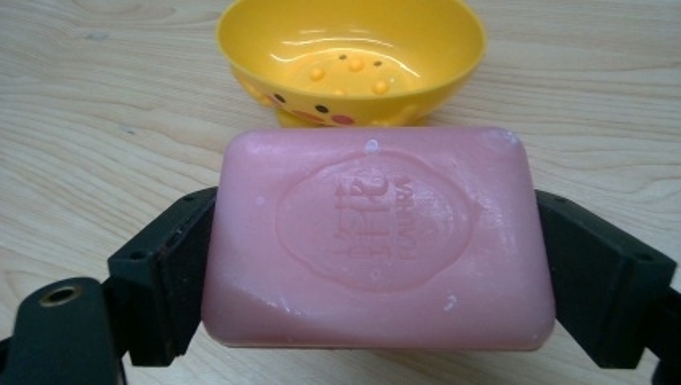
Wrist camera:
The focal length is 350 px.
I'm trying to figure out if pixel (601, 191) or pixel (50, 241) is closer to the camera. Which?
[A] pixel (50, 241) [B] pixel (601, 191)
B

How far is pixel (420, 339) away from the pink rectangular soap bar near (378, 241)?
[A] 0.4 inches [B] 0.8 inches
B

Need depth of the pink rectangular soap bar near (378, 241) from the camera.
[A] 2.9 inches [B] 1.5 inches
A

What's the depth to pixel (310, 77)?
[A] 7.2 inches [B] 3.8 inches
A

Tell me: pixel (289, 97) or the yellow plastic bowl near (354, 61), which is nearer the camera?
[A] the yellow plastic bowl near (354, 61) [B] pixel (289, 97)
B

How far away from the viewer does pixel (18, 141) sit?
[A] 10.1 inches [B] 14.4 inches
A

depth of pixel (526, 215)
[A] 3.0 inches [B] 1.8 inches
A

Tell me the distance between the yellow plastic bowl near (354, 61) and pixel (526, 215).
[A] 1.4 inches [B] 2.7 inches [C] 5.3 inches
C

